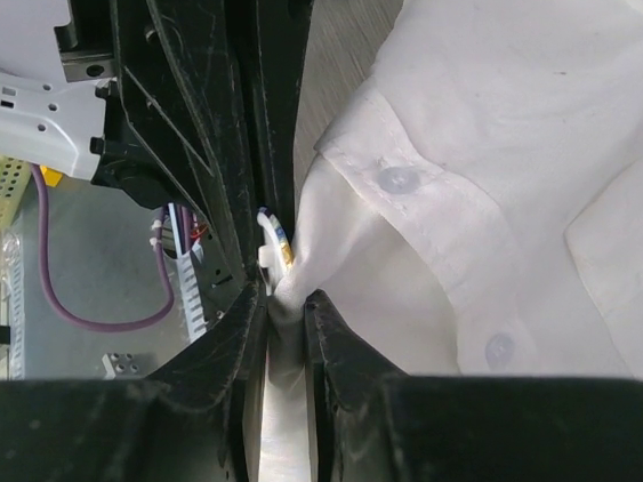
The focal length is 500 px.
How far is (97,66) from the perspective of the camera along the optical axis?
170 mm

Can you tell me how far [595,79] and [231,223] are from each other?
226mm

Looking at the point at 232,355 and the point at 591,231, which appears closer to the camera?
the point at 232,355

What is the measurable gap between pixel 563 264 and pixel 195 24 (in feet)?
0.751

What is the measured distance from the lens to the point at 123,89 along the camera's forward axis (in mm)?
162

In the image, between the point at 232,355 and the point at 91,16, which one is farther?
the point at 91,16

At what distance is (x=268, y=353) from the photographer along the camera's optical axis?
131 mm

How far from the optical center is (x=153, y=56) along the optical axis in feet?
0.497

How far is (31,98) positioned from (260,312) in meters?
0.324

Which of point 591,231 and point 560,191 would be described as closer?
point 560,191

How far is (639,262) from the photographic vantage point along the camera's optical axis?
10.57 inches

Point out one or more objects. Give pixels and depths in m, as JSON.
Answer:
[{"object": "shirt", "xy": [553, 134], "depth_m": 0.252}, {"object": "brooch", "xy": [272, 240], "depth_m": 0.142}]

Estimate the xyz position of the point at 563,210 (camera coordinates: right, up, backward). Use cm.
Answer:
(12.2, 1.5, -25.5)

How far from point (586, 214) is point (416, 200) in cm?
16.0

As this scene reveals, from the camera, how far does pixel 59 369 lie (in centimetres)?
60.8

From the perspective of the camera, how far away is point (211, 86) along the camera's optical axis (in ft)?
0.422

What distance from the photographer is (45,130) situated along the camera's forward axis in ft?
1.139

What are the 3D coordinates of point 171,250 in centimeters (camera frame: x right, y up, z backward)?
(-16.5, -1.1, -53.4)
